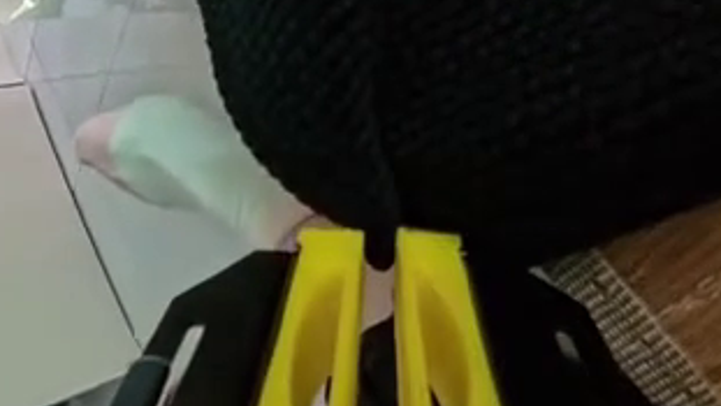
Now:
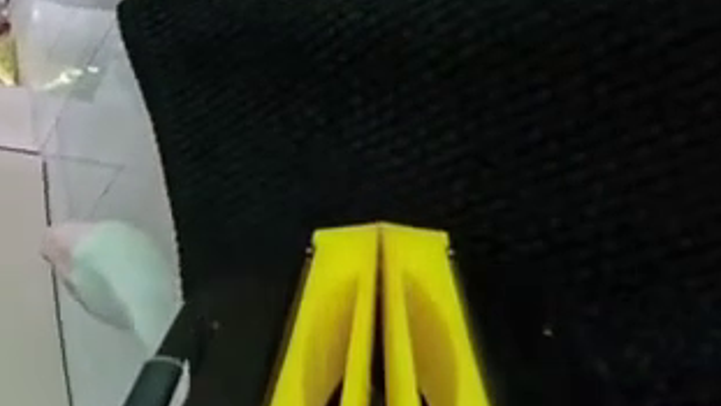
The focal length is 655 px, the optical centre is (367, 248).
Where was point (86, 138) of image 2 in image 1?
[66, 54]
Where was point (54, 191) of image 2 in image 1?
[50, 114]
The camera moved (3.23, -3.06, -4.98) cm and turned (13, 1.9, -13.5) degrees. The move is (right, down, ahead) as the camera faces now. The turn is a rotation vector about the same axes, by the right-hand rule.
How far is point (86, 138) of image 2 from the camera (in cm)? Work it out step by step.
In image 1: (66, 54)
Lens distortion: too large to triangulate
Depth: about 189.1 cm
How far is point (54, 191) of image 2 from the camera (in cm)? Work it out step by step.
In image 1: (50, 114)
Lens distortion: too large to triangulate
Depth: about 195.9 cm
